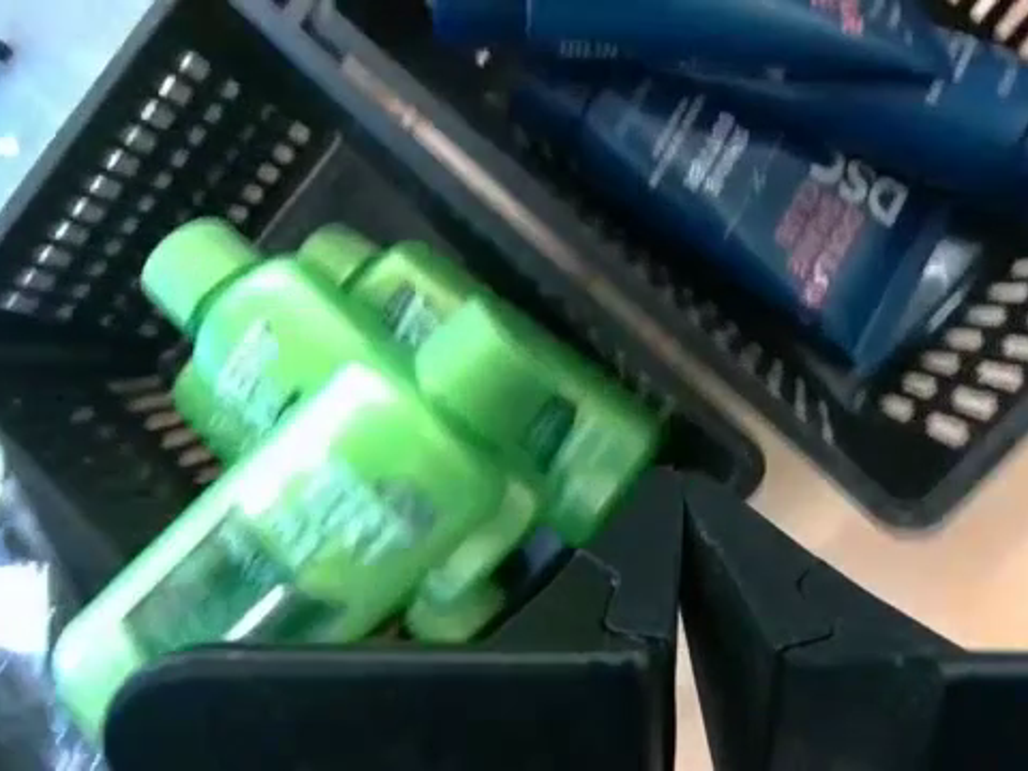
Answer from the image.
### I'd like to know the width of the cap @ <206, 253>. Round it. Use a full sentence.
The width across the cap @ <206, 253> works out to 0.02 metres.

